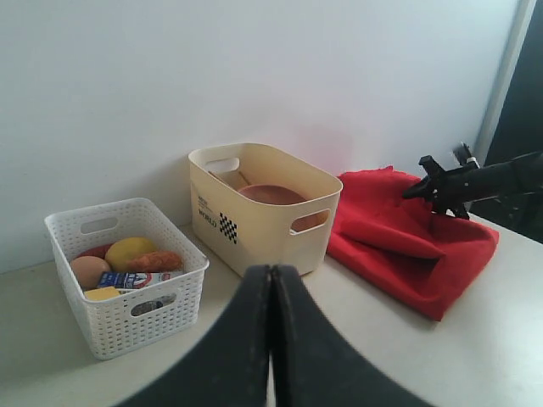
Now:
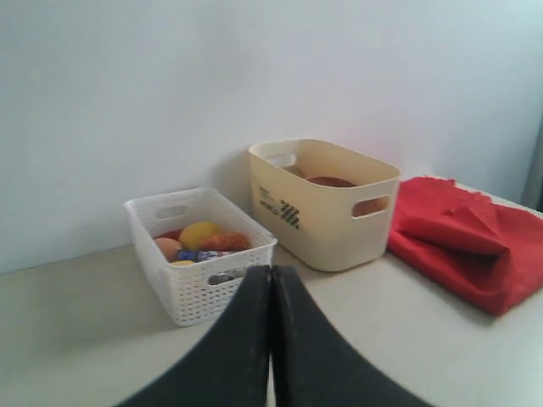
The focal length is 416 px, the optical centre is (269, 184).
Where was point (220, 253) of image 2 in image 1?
[149, 277]
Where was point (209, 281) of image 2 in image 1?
[133, 312]
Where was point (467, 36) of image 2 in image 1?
[413, 37]
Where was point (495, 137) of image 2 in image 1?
[437, 135]
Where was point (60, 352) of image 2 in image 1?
out of view
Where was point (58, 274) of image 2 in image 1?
out of view
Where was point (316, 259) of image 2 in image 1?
hidden
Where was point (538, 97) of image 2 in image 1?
[479, 96]
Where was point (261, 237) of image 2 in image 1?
[194, 258]
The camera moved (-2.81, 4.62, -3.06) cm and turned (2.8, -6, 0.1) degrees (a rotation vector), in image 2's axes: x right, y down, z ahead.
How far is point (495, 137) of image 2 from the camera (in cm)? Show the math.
Match in image 1: (437, 135)
Lens distortion: small
Corrected for the turn = (437, 135) rotated by (-2.8, 6, -0.1) degrees = (489, 153)
Parallax in y = 153 - 137 = 16 px
Pixels from centre = 153 - 184 = -31 px
Depth = (focal length * move down - pixels from centre * move ahead) / parallax = (416 * 4.62 - (-31) * (-3.06)) / 16 = (1921.92 - 94.86) / 16 = 1827.06 / 16 = 114.2 cm
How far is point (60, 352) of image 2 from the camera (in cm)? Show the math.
Match in image 1: out of view, so can't triangulate
Depth by eye ≈ 45.1 cm
